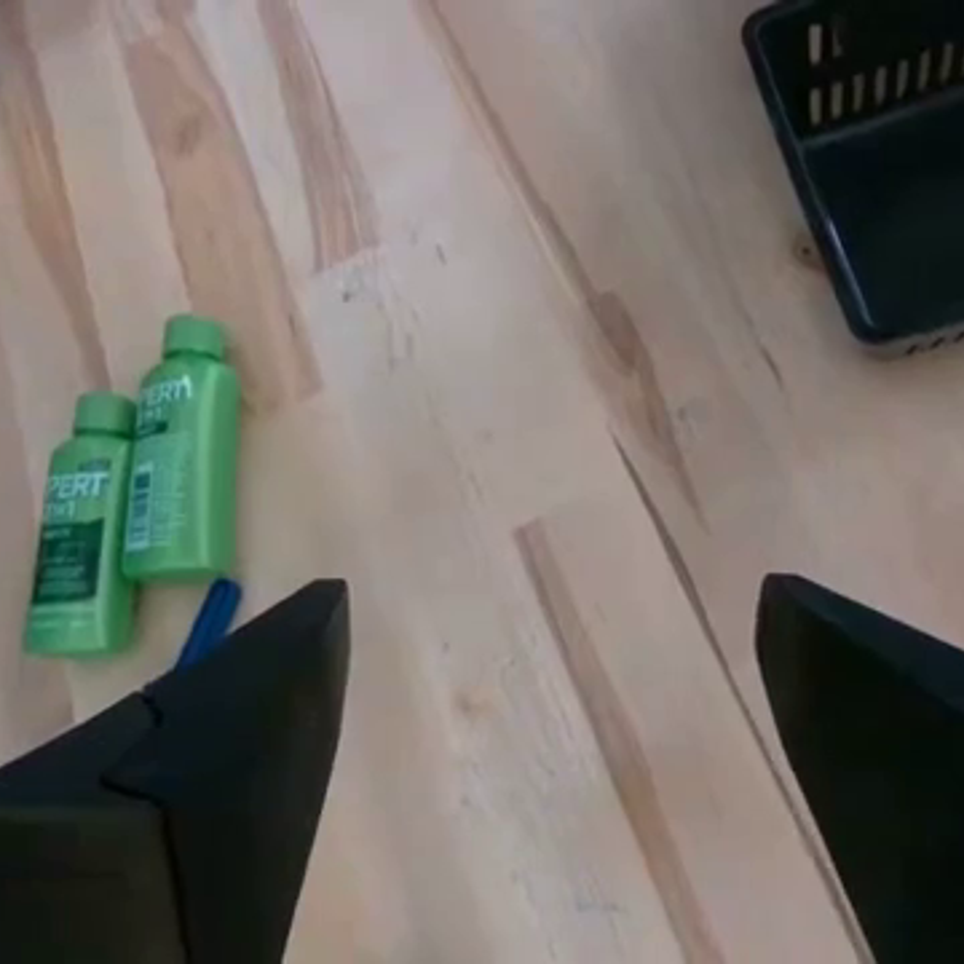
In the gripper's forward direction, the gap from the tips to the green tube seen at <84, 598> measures 17.1 cm.
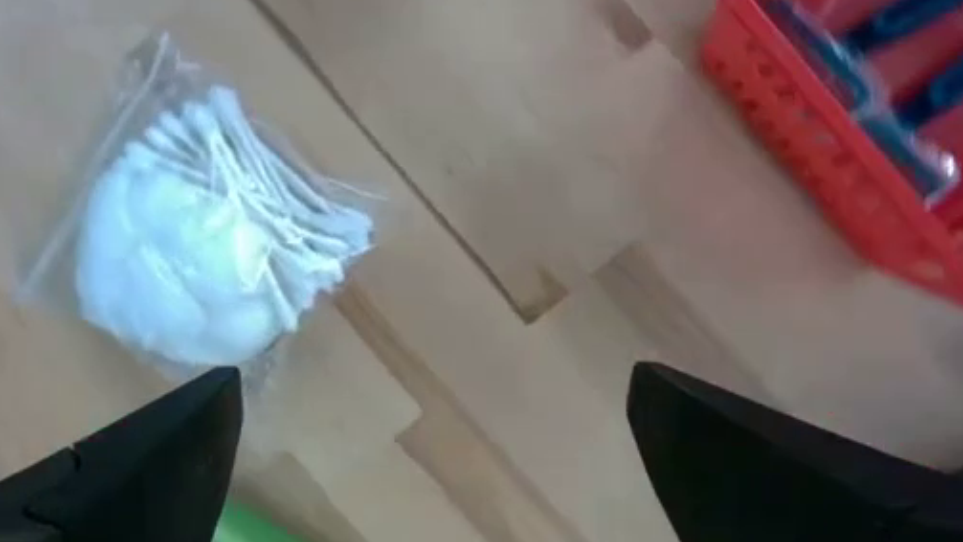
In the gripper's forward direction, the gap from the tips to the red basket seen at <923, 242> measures 4.0 cm.
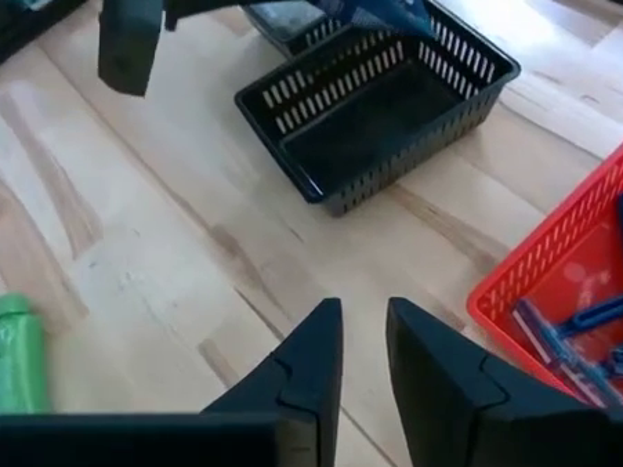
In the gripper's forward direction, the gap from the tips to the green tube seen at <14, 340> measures 15.8 cm.
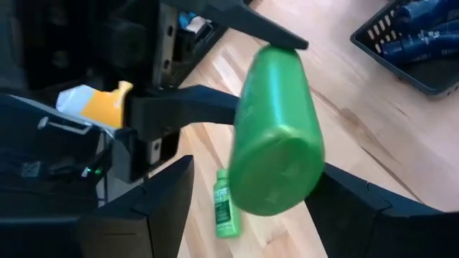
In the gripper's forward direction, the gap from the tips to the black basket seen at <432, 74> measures 15.1 cm.
